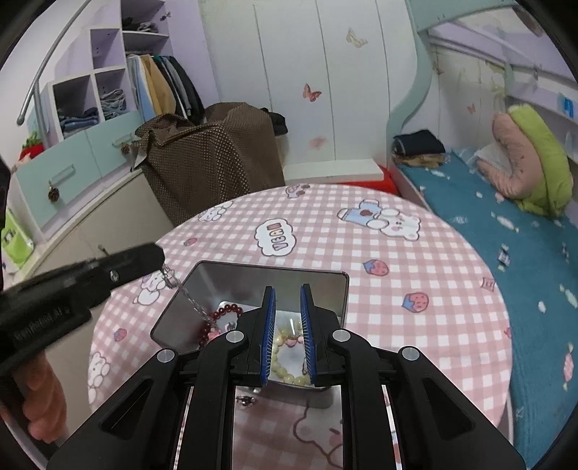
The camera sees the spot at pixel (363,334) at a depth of 19 centimeters.
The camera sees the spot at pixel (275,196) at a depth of 45 centimeters.
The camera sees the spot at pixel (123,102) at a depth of 77 centimeters.
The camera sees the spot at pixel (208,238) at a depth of 37 centimeters.
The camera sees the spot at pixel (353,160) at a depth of 146 centimeters.
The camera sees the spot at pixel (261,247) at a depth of 33 centimeters.
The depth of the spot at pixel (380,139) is 134 centimeters.
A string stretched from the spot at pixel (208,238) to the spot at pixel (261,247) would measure 11 centimeters.
